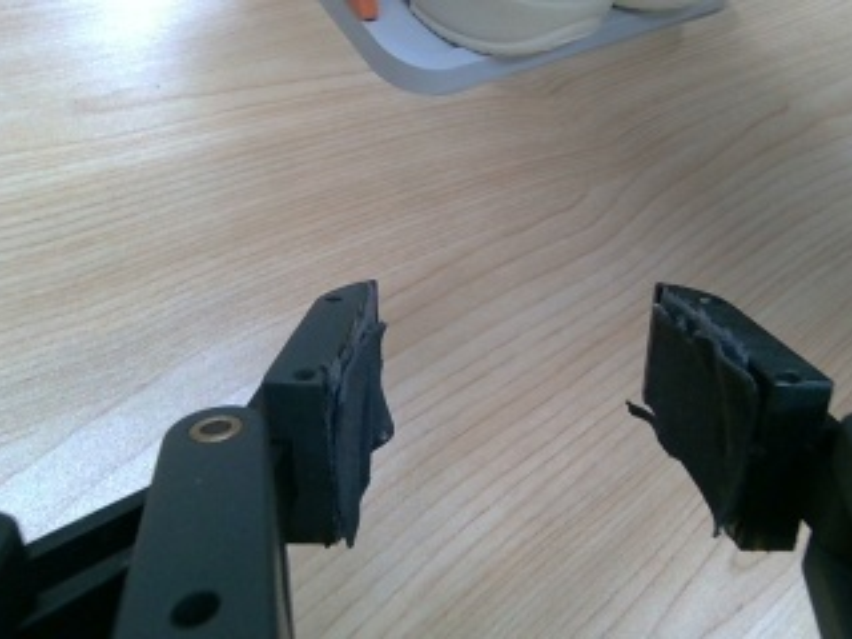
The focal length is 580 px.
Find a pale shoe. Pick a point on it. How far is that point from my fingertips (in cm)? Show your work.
Where the fingertips would meet: pixel (509, 329), depth ≈ 11.2 cm
Pale shoe: pixel (501, 27), depth ≈ 21.4 cm
Ahead = object depth - fingertip depth = 21.4 - 11.2 = 10.2 cm
Right of the fingertips ≈ 0.6 cm
Down from the fingertips ≈ -11.0 cm
Straight-line distance = sqrt(ahead^2 + right^2 + down^2) = sqrt(10.2^2 + 0.6^2 + (-11.0)^2) = 15.0 cm
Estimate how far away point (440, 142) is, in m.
0.215
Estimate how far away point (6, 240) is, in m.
0.152
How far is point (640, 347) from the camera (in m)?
0.199
